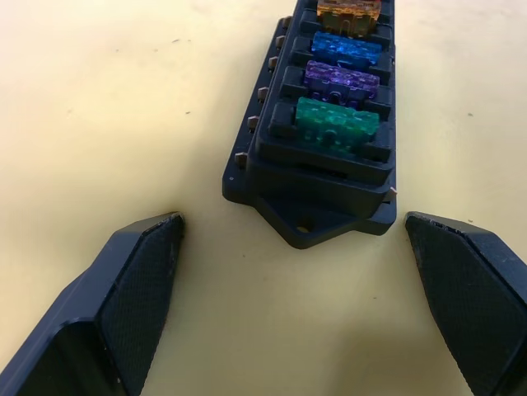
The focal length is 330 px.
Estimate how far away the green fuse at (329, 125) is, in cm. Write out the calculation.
True size ~ 2.0 cm
Endpoints: (296, 118), (374, 135)
Size in the image = sqrt((374 - 296)**2 + (135 - 118)**2) = 80 px
Depth = focal length * true size / size in the image = 330 * 2.0 / 80 = 8.2 cm
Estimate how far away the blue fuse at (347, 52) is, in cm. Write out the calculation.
True size ~ 2.2 cm
Endpoints: (312, 45), (377, 59)
Size in the image = sqrt((377 - 312)**2 + (59 - 45)**2) = 66 px
Depth = focal length * true size / size in the image = 330 * 2.2 / 66 = 11.0 cm
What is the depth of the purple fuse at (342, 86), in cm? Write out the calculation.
True size ~ 2.2 cm
Endpoints: (304, 77), (376, 94)
Size in the image = sqrt((376 - 304)**2 + (94 - 77)**2) = 74 px
Depth = focal length * true size / size in the image = 330 * 2.2 / 74 = 9.8 cm
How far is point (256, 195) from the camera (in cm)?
9.7
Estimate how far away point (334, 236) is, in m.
0.098
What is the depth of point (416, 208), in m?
0.108
